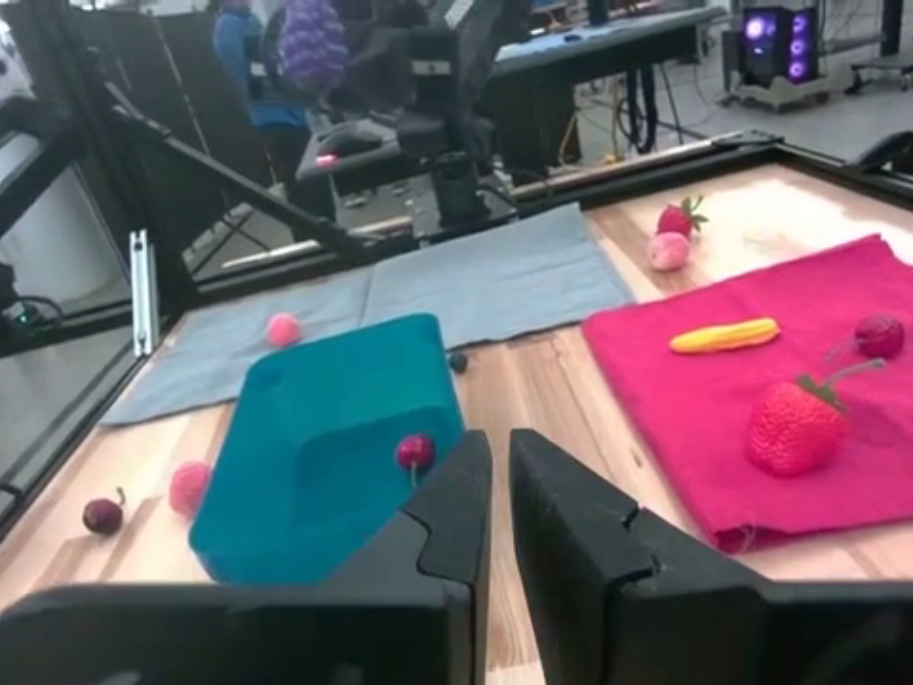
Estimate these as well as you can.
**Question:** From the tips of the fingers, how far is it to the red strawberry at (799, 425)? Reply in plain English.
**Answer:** I estimate 23.5 cm.

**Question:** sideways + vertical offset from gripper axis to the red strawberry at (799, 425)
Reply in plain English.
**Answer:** The gripper should go 15.6 cm right and 7.8 cm down.

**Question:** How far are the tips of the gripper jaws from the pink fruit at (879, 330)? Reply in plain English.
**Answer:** It's 33.5 cm.

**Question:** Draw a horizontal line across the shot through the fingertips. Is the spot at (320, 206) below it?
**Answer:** No.

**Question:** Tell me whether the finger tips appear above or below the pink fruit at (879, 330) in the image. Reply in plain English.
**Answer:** The finger tips appear below the pink fruit at (879, 330) in the image.

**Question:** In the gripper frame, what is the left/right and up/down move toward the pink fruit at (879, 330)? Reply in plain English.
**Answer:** The alignment correction needed for the pink fruit at (879, 330) in the tool frame is 23.6 cm right and 5.6 cm down.

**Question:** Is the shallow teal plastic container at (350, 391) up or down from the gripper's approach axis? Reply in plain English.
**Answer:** It's down.

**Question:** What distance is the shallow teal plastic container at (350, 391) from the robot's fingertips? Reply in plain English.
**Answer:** The shallow teal plastic container is 31.7 cm away.

